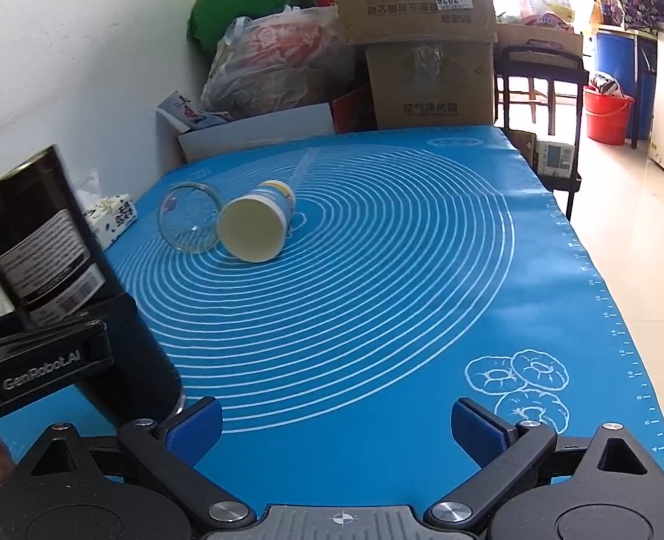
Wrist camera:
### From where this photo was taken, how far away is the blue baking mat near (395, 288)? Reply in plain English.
Looks like 31.4 centimetres.

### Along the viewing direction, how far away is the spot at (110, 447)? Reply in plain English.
About 7.7 centimetres.

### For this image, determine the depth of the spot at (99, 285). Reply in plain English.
Close to 17.5 centimetres.

